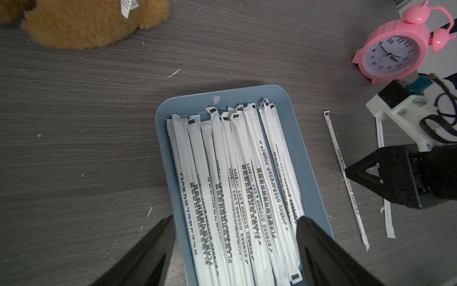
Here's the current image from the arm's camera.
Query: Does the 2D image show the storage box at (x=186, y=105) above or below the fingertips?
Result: above
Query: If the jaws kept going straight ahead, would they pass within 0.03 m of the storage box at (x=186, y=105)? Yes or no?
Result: no
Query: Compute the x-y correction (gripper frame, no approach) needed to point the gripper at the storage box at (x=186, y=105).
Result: 0.058 m left, 0.031 m up
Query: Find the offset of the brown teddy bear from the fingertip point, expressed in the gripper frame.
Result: 0.174 m left, 0.112 m up, 0.136 m forward
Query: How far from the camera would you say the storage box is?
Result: 0.206 m
